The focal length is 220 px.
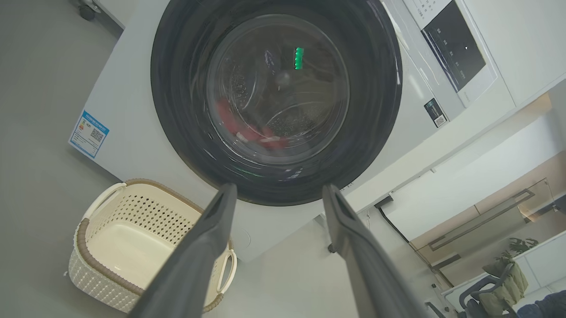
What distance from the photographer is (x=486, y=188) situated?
8.748 ft

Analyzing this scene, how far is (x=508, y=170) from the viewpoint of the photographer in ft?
8.347

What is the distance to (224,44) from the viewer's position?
401mm

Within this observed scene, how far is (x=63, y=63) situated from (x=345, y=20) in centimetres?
85.3

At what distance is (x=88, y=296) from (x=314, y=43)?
614 millimetres

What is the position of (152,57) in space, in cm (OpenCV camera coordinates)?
(-23.3, -18.0, 37.8)

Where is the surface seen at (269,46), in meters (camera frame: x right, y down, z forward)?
(-0.027, -0.219, 0.424)

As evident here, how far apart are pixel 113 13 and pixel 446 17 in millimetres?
1122

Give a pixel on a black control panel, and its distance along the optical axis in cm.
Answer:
[453,44], 38.1 cm

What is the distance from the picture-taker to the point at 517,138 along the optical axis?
7.836 feet

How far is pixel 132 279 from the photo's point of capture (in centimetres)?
42.8

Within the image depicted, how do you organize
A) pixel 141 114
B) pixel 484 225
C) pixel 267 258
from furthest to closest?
1. pixel 484 225
2. pixel 267 258
3. pixel 141 114

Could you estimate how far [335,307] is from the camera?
0.904 metres

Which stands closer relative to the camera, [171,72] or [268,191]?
[171,72]

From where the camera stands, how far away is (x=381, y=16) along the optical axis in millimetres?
340

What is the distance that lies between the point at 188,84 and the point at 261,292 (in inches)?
24.59

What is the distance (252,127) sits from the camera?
501 mm

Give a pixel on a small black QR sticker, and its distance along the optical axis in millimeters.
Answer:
(435,112), 427 millimeters

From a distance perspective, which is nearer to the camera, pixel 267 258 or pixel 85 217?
pixel 85 217
